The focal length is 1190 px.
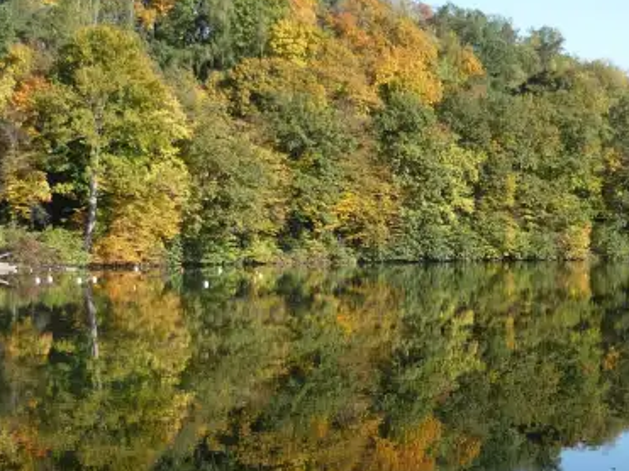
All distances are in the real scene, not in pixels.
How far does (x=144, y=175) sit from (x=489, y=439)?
5095 cm

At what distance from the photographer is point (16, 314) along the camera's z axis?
35106mm

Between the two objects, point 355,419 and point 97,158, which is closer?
point 355,419

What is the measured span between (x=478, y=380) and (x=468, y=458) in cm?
672

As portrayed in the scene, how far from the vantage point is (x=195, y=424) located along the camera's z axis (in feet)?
56.5

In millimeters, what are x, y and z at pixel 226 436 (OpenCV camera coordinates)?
(-1199, 2747, 16281)

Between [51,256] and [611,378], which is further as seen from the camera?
[51,256]

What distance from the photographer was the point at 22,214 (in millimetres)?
66981

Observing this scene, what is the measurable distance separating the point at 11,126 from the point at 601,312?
38220mm

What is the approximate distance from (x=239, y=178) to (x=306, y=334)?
134 ft

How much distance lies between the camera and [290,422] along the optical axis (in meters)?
17.4

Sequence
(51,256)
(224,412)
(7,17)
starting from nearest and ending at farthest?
(224,412) < (51,256) < (7,17)

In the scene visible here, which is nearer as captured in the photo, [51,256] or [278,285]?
[278,285]

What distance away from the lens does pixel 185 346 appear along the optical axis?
27.2m

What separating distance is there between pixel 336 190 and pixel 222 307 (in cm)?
3972

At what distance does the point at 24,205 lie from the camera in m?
65.2

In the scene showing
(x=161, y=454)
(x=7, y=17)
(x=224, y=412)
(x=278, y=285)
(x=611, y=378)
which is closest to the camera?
(x=161, y=454)

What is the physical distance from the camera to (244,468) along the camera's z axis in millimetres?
14402

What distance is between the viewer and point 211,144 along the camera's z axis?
69763mm

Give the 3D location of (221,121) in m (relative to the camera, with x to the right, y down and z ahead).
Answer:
(-5.61, -6.91, 73.07)

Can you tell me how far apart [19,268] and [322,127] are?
24.9m

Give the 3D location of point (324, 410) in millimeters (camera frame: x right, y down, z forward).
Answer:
(161, 2723, 18413)

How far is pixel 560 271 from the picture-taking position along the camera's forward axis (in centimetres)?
7019
